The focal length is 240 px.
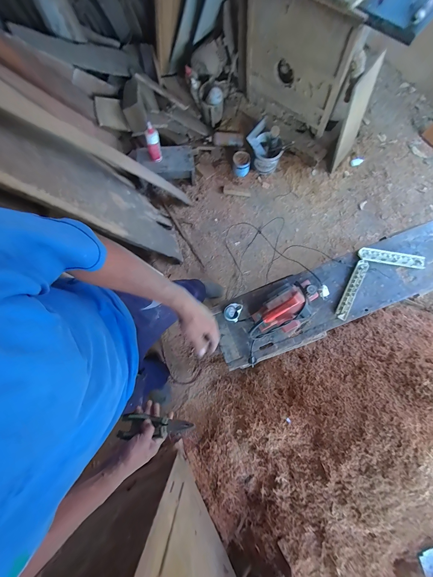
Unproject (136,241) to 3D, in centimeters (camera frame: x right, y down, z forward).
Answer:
(-37.0, -21.6, 108.8)

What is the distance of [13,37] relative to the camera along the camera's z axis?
4.221ft

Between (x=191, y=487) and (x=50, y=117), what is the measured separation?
5.258ft

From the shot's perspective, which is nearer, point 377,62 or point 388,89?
point 377,62

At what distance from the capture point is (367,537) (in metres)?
0.95

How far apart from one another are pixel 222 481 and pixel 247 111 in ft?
7.29

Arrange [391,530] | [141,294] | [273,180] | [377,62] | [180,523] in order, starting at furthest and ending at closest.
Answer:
[273,180], [377,62], [391,530], [180,523], [141,294]

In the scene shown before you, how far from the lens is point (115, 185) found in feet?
3.73

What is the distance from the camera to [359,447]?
95.0 cm

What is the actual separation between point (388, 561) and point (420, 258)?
4.119ft

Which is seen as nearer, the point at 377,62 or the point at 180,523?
the point at 180,523

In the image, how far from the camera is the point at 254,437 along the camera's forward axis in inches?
44.92

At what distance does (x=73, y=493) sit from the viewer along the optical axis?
0.43 metres

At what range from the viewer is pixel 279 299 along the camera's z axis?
2.928 feet

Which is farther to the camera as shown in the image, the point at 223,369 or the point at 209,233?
the point at 209,233

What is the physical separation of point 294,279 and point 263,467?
2.954 ft

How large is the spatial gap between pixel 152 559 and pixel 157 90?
2347mm

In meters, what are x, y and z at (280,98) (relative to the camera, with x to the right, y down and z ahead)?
(0.406, -1.206, 1.494)

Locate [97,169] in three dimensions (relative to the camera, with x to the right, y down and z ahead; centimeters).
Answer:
(-52.0, -52.0, 103.5)

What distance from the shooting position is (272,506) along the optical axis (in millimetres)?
1066

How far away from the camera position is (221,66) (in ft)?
5.27

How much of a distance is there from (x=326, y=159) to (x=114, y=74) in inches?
61.49

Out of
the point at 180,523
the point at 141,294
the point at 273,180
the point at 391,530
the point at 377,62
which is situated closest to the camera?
the point at 141,294
